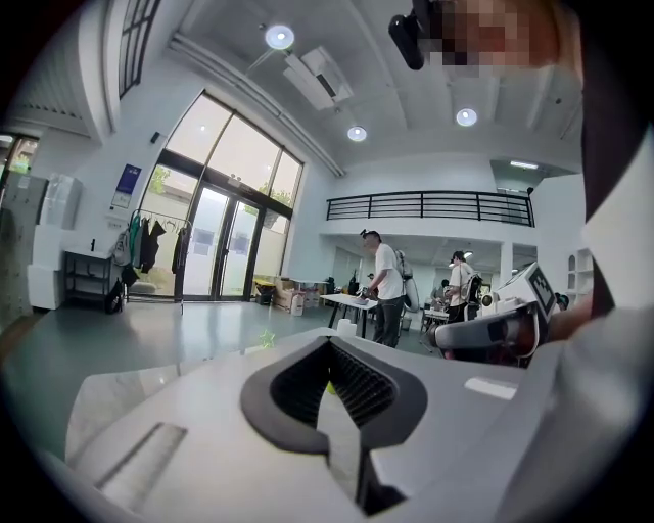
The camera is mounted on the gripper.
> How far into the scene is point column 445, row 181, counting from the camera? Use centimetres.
The depth is 333.9 centimetres.
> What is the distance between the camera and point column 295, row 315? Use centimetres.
Looks like 333.5 centimetres.
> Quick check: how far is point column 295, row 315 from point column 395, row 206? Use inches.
They're about 152.9 inches apart.
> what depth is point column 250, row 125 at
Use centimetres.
Its depth is about 288.3 centimetres.
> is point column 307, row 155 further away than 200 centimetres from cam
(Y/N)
Y.
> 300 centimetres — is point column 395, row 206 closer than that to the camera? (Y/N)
N.
